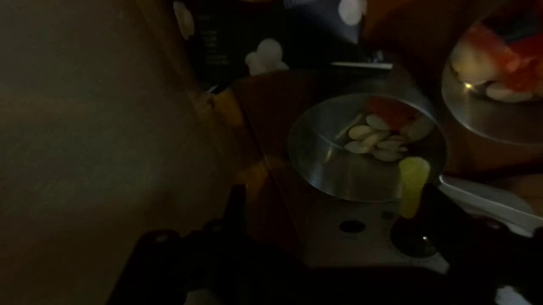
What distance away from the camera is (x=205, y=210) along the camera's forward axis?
0.705ft

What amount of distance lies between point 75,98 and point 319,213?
0.154 metres

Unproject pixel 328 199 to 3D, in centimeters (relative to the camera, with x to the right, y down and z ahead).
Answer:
(3.8, 3.1, 21.4)

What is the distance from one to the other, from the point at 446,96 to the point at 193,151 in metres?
0.145

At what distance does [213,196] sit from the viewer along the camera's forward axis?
0.221 m

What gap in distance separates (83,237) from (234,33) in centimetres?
11.5

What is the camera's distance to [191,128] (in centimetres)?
19.7

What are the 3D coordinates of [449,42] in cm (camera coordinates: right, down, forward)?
(8.8, -5.6, 15.6)

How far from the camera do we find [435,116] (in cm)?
14.2

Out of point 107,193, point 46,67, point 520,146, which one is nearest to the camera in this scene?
point 46,67

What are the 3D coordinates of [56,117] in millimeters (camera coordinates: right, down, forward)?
(-91, -15, 131)

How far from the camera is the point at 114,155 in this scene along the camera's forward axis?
0.154 meters

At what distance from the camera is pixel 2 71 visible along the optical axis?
0.375 feet

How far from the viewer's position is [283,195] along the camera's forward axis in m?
0.307

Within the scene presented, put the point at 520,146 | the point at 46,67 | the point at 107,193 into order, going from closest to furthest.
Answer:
the point at 46,67 < the point at 107,193 < the point at 520,146

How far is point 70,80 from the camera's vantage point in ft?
0.441

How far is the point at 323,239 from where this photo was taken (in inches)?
7.59

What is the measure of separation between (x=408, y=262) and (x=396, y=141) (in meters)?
0.073

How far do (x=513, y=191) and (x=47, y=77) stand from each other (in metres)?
0.258

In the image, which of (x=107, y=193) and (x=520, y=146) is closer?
(x=107, y=193)

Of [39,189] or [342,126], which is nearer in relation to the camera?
[39,189]

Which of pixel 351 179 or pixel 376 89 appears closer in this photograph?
pixel 376 89

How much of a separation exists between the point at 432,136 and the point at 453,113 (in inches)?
1.12
